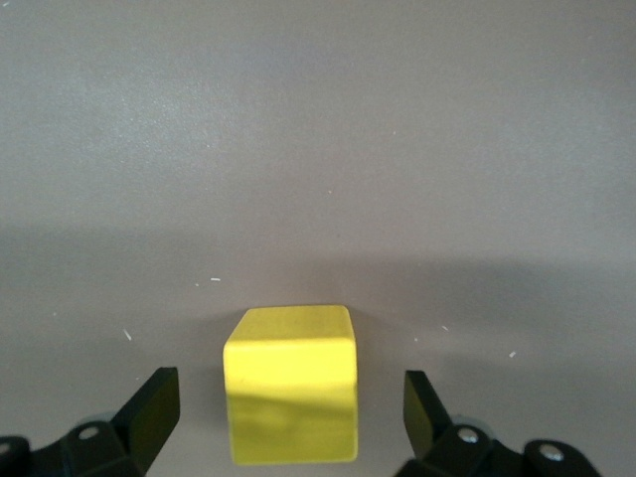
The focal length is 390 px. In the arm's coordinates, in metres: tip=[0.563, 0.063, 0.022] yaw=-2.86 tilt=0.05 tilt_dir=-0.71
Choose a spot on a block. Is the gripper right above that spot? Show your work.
Block: at (291, 396)
Going straight down, the gripper lands at: (295, 380)
Offset right in the image ≈ 0.001 m
Offset up in the image ≈ 0.002 m
Image right, in the arm's axes = (cos(yaw), sin(yaw)) = (cos(-2.86), sin(-2.86)) = (-0.961, -0.278)
Image up, in the arm's axes = (-sin(yaw), cos(yaw)) = (0.278, -0.961)
Move = offset right × image right + offset up × image up = 0.001 × (-0.961, -0.278) + 0.002 × (0.278, -0.961) = (0.000, -0.002) m
Goal = tip + move = (0.563, 0.063) + (0.000, -0.002) = (0.563, 0.061) m
Distance to move = √(0.000² + (-0.002)²) = 0.002 m
Lined up (within 0.02 m)? 0.002 < 0.02, so yes
